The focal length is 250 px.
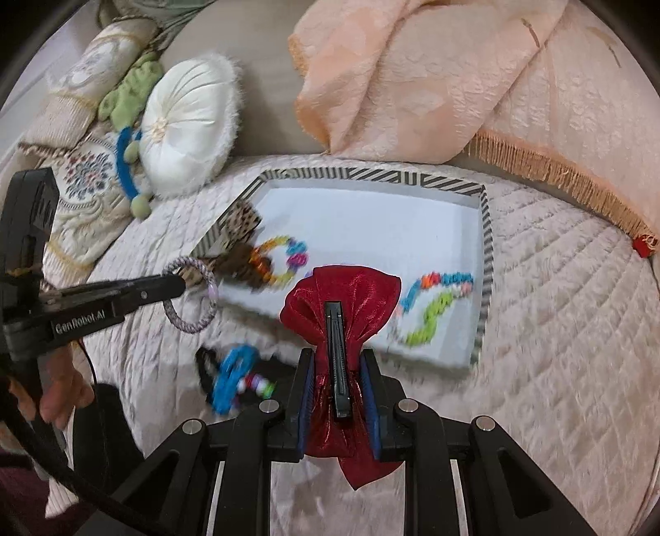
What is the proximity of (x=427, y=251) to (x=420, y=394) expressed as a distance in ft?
0.477

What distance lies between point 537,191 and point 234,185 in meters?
0.543

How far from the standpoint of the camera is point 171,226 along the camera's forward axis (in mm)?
425

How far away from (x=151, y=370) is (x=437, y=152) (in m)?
0.491

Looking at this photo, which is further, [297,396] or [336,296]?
[336,296]

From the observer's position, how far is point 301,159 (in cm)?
46.3

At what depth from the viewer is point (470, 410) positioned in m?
0.159

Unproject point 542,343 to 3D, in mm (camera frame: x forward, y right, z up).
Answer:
(168, 190, -46)

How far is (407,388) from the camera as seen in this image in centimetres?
18.2

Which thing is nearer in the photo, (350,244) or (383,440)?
(383,440)

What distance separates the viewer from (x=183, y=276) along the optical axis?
240 millimetres

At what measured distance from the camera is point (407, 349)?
198mm

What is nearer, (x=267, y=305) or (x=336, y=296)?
(x=336, y=296)

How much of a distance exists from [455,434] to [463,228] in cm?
25.3

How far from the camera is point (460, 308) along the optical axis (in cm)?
20.7

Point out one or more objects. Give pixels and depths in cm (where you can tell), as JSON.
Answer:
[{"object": "white round cushion", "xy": [186, 128], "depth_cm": 38.4}, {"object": "lilac braided hair tie", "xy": [194, 293]}, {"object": "multicolour bead bracelet", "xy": [281, 260]}, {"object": "colourful bead bracelet", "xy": [437, 305]}, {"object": "striped-rim white tray", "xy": [487, 243], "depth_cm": 20.8}, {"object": "red bow clip", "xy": [342, 301], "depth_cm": 12.1}]

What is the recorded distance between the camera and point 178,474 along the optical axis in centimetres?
4.3

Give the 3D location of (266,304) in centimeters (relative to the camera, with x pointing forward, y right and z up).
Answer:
(25.6, -6.8, -1.2)
